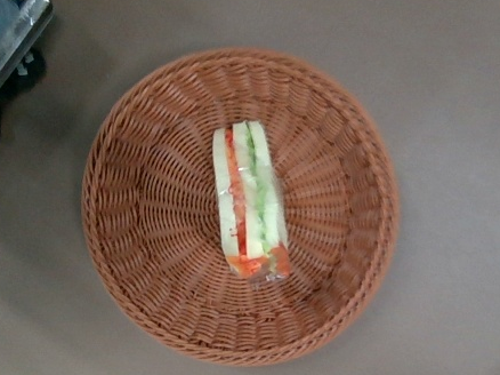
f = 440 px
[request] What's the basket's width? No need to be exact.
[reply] Somewhere near 0.29 metres.
